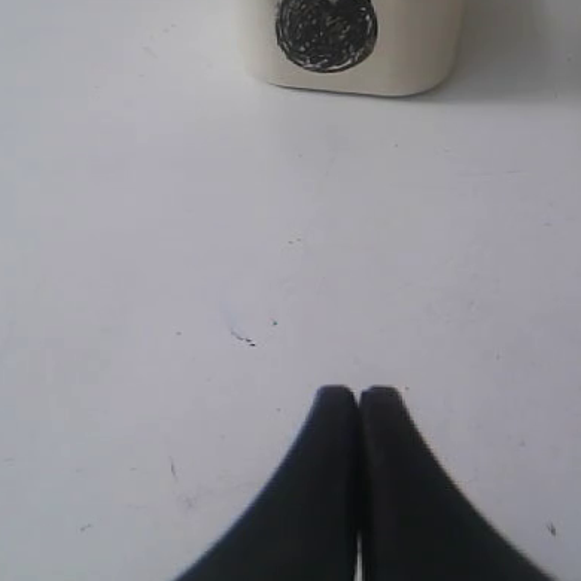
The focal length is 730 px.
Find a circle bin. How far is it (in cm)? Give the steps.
Position in the image: (347, 5)
Opposite edges: (234, 7), (462, 7)
Apparent size = 462 - 234 = 228 px
True size ≈ 14.8 cm
Distance from the camera = focal length × true size / apparent size = 730 × 14.8 / 228 = 47.4 cm
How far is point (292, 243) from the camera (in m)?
0.383
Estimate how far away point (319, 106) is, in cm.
49.9
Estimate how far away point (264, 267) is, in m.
0.368
